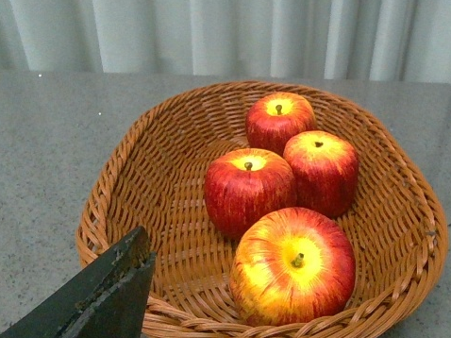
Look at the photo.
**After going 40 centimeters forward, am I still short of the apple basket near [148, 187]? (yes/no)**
No.

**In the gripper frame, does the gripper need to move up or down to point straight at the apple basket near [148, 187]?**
Down.

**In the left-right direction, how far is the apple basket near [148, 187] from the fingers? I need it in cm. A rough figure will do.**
Left by 11 centimeters.

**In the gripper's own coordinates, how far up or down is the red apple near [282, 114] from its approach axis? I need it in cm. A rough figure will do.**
Down by 8 centimeters.

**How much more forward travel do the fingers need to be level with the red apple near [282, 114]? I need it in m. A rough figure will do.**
0.25 meters.

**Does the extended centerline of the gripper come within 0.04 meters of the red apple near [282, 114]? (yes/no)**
No.

